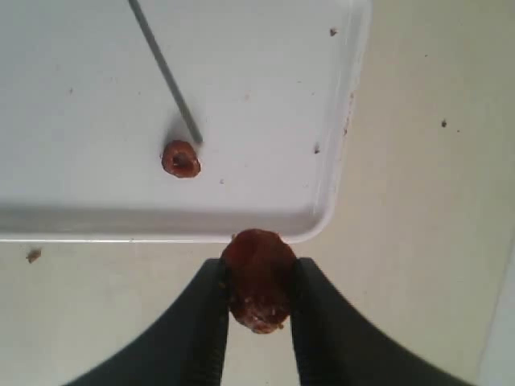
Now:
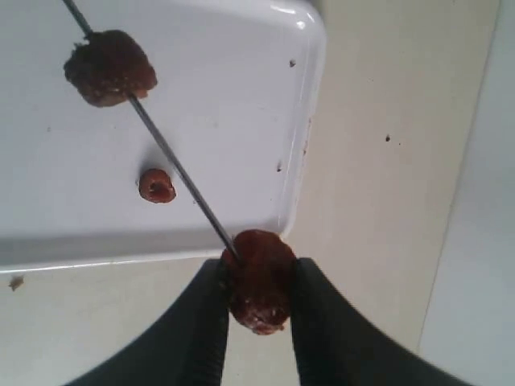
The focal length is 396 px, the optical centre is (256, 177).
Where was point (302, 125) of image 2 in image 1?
[342, 101]
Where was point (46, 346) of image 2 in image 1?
[60, 327]
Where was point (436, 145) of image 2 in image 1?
[501, 136]
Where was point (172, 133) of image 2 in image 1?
[199, 103]
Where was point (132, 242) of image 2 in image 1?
[154, 220]
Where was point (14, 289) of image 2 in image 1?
[30, 261]
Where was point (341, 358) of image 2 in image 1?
on the gripper
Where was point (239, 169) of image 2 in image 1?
[271, 147]
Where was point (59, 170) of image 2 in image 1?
[79, 136]
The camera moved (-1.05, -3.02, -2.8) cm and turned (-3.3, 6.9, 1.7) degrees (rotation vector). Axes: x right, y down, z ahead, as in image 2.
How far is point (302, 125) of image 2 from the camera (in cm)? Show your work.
Match in image 1: (342, 101)
Lens distortion: small
With the camera's turn undone = (342, 101) rotated by (3.3, -6.9, -1.7) degrees = (291, 77)
Shift in y = 77 - 125 = -48 px
Pixels from centre = 77 - 177 = -100 px
Depth = (focal length · move down - pixels from centre · move ahead) / shift = (396 · (-3.02) - (-100) · (-2.8)) / (-48) = (-1195.92 - 280) / (-48) = -1475.92 / (-48) = 30.7 cm
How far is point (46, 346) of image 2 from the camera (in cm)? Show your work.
Match in image 1: (60, 327)
Lens distortion: small
With the camera's turn undone = (60, 327) rotated by (3.3, -6.9, -1.7) degrees = (6, 318)
Shift in x = 6 - 46 = -40 px
Pixels from centre = 6 - 256 = -250 px
Depth = (focal length · move right - pixels from centre · move ahead) / shift = (396 · (-1.05) - (-250) · (-2.8)) / (-40) = (-415.8 - 700) / (-40) = -1115.8 / (-40) = 27.9 cm
